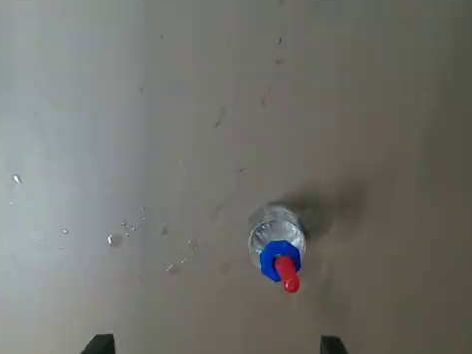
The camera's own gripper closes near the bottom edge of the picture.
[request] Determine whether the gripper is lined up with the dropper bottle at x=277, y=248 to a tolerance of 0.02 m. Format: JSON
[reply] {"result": false}
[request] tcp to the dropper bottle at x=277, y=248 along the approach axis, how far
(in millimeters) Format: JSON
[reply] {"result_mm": 172}
